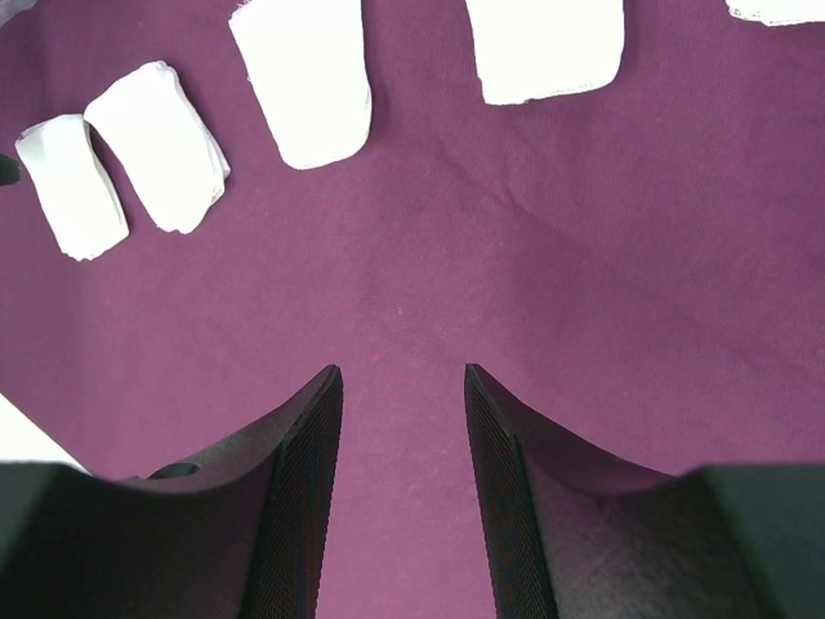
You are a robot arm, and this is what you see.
How far does the hand need to go straight ahead to be even with the cloth at (175, 167)? Report lengths in m.
=> 0.124 m
My fingers vs the cloth at (175, 167): how far apart, left to right? Report lengths in m.
=> left 0.110 m
